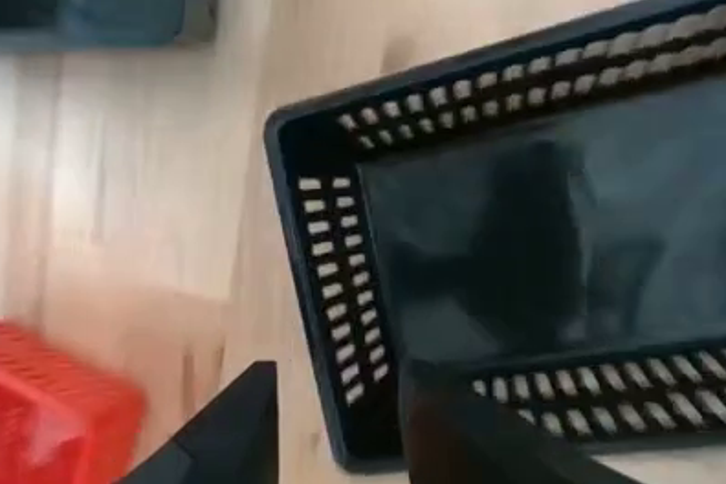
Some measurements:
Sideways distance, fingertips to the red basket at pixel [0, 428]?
left 0.149 m
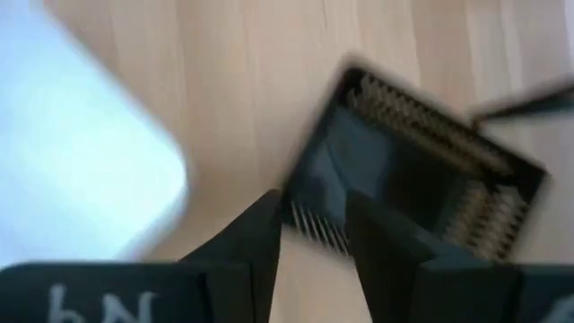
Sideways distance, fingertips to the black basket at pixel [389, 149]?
right 0.073 m
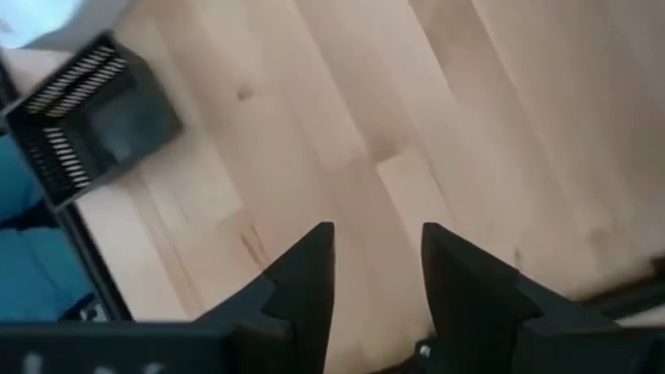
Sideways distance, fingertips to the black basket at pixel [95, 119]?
left 0.283 m
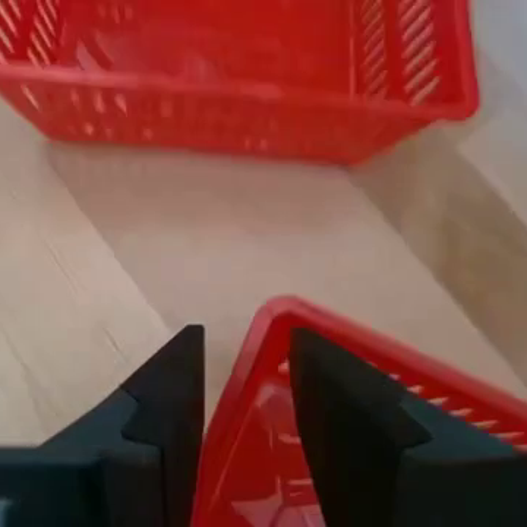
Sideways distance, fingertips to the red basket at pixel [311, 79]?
right 0.034 m
